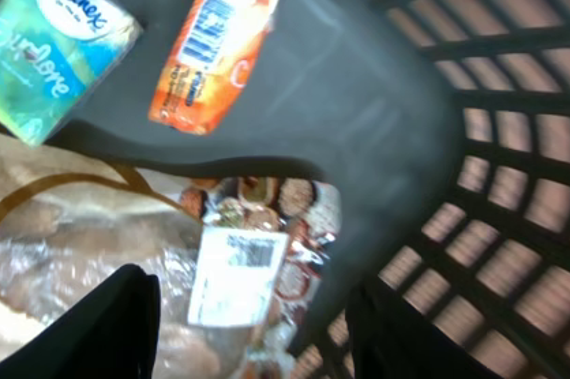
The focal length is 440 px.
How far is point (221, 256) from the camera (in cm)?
20.3
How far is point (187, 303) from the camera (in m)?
0.207
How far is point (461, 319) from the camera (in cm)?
18.0
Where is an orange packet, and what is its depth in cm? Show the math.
Pixel: (227, 26)
Endpoints: (181, 29), (254, 63)
Size in the image = sqrt((254 - 181)^2 + (63 - 29)^2) = 81 px
Physical size: about 3.2 cm
Distance = focal length * physical size / size in the image = 440 * 3.2 / 81 = 17.4 cm
